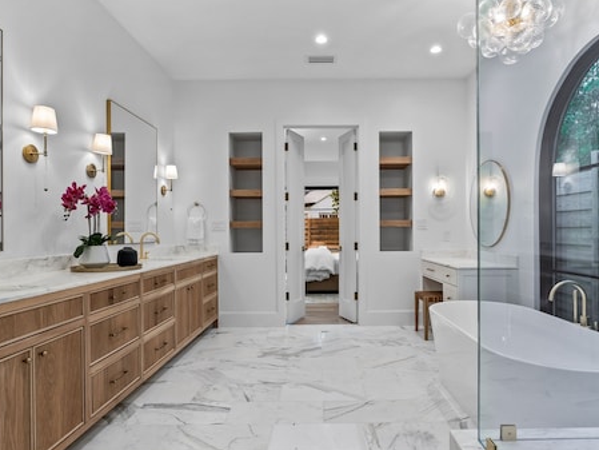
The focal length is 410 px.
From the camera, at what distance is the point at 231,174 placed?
516 cm

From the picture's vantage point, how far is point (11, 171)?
2.43 metres

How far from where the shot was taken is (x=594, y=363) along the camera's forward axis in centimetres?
110

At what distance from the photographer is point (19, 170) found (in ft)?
8.22

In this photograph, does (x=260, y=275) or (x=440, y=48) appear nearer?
(x=440, y=48)

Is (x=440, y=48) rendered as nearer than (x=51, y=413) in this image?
No

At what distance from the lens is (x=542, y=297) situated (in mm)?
1172

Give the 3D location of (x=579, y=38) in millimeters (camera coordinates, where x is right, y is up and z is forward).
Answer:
(821, 546, 1179)

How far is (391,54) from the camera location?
419cm

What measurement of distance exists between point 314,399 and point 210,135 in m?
3.40

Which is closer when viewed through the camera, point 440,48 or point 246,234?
point 440,48

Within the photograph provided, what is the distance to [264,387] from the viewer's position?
2.93 meters

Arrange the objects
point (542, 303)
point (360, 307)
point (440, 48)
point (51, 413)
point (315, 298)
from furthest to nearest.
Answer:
1. point (315, 298)
2. point (360, 307)
3. point (440, 48)
4. point (51, 413)
5. point (542, 303)

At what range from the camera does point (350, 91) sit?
4899mm

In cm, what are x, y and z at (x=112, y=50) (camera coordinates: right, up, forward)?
(-157, 148, 363)

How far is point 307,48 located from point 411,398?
10.8 feet

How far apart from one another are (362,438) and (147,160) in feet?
10.7

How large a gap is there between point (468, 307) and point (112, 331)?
2.25 m

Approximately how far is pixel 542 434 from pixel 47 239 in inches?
112

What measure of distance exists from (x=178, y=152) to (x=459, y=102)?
11.2 feet

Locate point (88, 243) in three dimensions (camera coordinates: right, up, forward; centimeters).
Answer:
(-139, -13, 280)

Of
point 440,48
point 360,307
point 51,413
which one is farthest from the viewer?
point 360,307

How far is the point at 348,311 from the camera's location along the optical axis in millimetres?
5072
